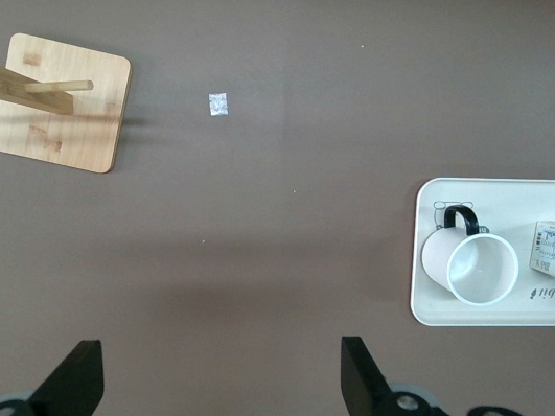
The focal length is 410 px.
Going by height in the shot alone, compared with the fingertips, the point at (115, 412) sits lower.
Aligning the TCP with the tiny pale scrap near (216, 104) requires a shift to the left.
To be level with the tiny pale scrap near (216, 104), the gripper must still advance 0.415m.
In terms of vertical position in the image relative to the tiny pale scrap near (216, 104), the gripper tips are further down.
